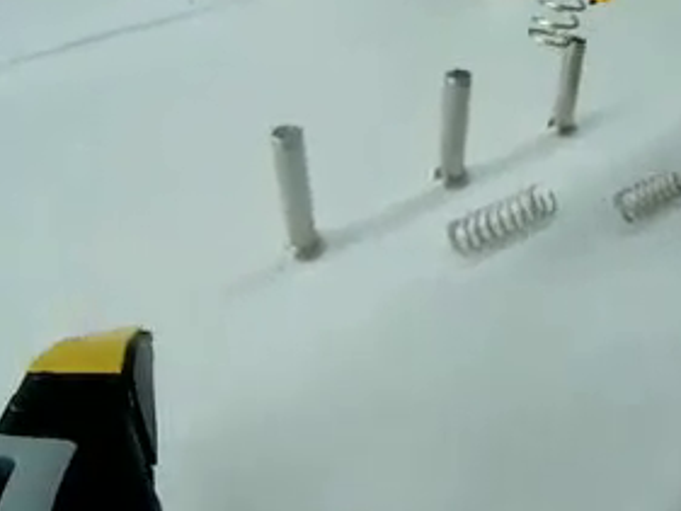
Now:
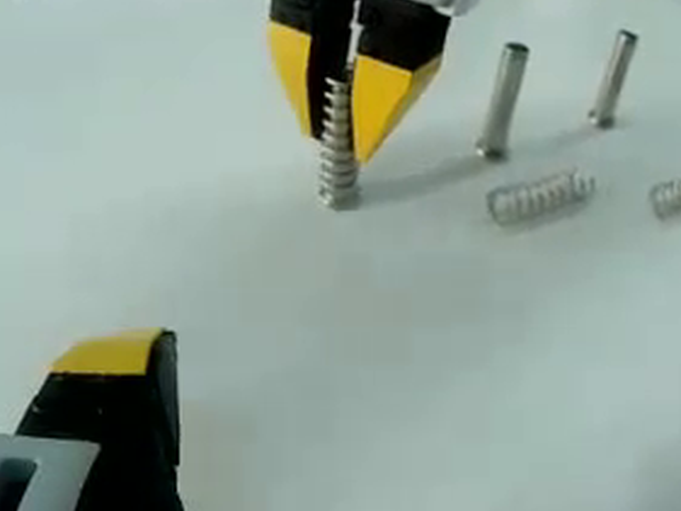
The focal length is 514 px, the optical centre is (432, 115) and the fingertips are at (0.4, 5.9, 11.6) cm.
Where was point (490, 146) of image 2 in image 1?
[449, 173]
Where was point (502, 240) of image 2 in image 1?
[466, 269]
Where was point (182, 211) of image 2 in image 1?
[161, 278]
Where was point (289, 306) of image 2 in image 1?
[269, 361]
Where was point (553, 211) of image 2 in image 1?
[515, 233]
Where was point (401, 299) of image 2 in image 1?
[372, 342]
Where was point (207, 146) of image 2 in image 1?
[178, 208]
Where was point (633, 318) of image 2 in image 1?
[608, 332]
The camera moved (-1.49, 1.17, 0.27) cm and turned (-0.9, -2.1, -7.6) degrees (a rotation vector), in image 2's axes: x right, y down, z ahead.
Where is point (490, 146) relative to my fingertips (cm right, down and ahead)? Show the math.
Match in image 1: (449, 173)
Lens distortion: small
Corrected for the turn = (449, 173) rotated by (0.9, 2.1, 7.6) degrees = (460, 168)
Disparity in x = 460 − 490 = -30 px
Pixels from centre = 460 − 432 = 28 px
Depth = (focal length × move right − pixels from centre × move ahead) ÷ disparity = (514 × (-1.49) − 28 × 0.27) ÷ (-30) = (-765.86 − 7.56) ÷ (-30) = -773.42 ÷ (-30) = 25.8 cm
Right of the camera = (x − centre x) × depth ÷ focal length = (490 − 432) × 25.8 ÷ 514 = 2.9 cm
Down from the camera = (y − centre y) × depth ÷ focal length = (146 − 115) × 25.8 ÷ 514 = 1.6 cm
From the fingertips = (right, down, depth) − fingertips = (2.9, 1.6, 25.8) − (0.4, 5.9, 11.6) = (2.5, -4.3, 14.2) cm
Between the fingers? no
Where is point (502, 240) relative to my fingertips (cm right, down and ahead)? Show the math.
Match in image 1: (466, 269)
Lens distortion: too large to triangulate
Estimated depth ≈ 20.5 cm
Right of the camera ≈ 2.9 cm
Down from the camera ≈ 5.1 cm
From the fingertips = (right, down, depth) − fingertips = (2.9, 5.1, 20.5) − (0.4, 5.9, 11.6) = (2.5, -0.8, 8.9) cm
Between the fingers? no
